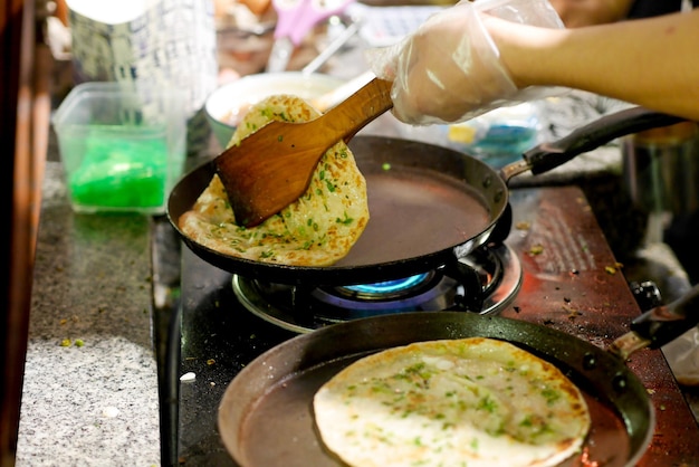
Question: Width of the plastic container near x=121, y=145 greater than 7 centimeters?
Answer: yes

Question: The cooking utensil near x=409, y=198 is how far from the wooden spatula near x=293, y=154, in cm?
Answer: around 14.8 centimeters

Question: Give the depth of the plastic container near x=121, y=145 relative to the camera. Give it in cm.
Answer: around 115.1 centimeters

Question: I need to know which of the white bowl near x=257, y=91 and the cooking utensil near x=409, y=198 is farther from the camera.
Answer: the white bowl

